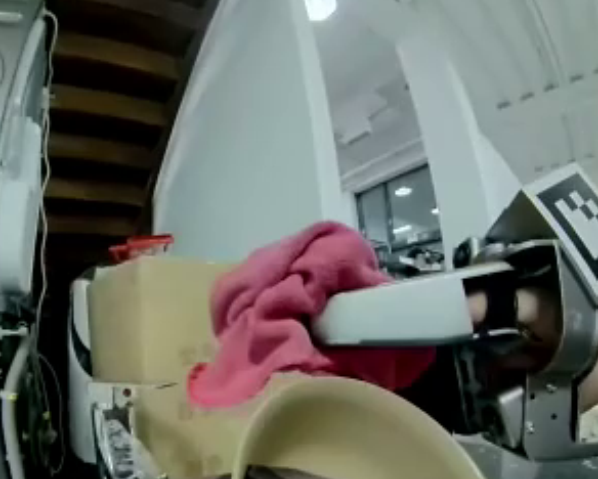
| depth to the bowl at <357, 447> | 12.6 centimeters |
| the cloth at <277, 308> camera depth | 14.1 centimeters |
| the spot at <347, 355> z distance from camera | 14.5 centimeters |
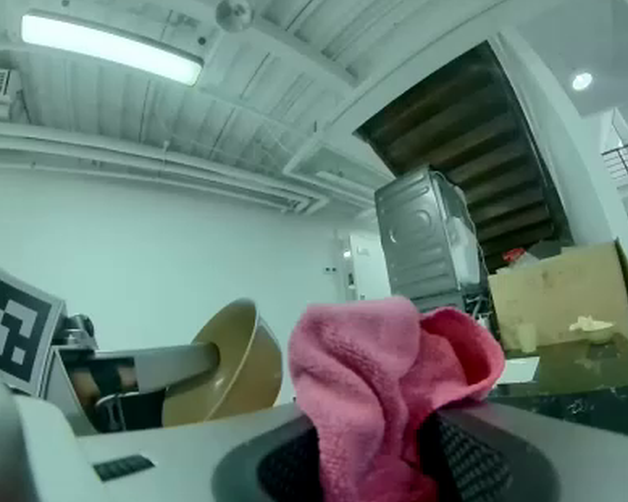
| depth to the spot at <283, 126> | 202.5 centimeters |
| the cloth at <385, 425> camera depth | 7.4 centimeters |
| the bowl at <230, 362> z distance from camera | 21.2 centimeters |
